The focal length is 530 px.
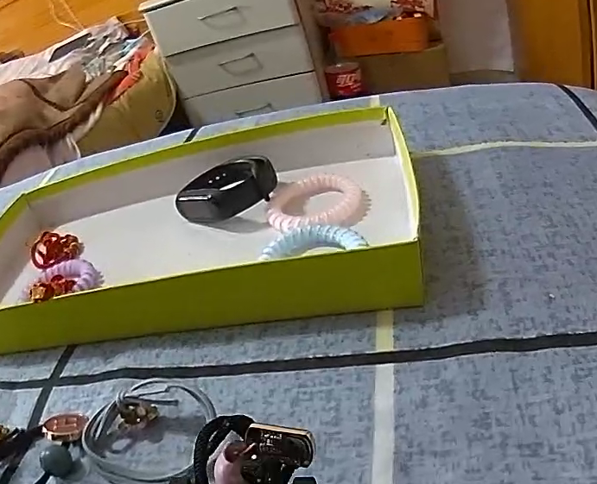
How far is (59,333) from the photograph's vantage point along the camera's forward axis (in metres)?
0.241

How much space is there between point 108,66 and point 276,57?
0.488 meters

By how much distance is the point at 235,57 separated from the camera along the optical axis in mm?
1356

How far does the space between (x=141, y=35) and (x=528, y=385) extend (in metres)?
1.698

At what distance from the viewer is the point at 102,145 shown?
1121 millimetres

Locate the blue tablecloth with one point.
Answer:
(568, 438)

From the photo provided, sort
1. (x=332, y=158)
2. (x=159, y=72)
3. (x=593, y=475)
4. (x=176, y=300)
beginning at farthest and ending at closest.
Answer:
1. (x=159, y=72)
2. (x=332, y=158)
3. (x=176, y=300)
4. (x=593, y=475)

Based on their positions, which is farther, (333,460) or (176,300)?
(176,300)

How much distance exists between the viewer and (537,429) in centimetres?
15.5

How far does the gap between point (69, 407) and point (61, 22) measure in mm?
1874

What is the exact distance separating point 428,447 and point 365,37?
151.9 cm

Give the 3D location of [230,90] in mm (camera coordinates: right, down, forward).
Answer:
(-175, -422, 1415)

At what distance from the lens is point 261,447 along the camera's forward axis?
0.372ft

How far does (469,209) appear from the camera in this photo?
0.269 m

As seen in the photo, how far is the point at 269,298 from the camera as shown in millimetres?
220

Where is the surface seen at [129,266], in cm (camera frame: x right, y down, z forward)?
(-9.6, 1.2, 29.4)

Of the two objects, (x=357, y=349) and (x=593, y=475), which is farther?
(x=357, y=349)

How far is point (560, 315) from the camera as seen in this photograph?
193mm
